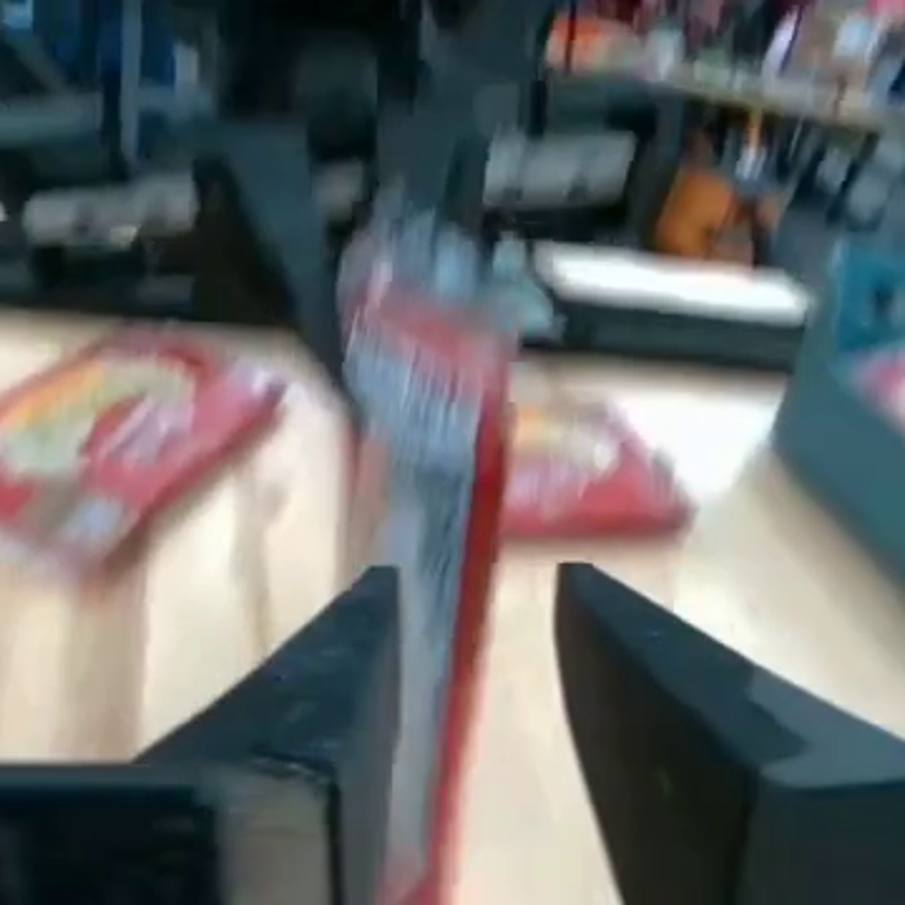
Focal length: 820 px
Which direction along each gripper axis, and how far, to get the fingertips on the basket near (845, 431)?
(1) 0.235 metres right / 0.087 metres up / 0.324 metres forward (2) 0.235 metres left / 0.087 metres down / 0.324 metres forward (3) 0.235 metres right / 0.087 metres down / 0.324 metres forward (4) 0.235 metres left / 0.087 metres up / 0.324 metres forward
3
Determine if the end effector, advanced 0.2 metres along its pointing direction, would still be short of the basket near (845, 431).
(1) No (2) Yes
2
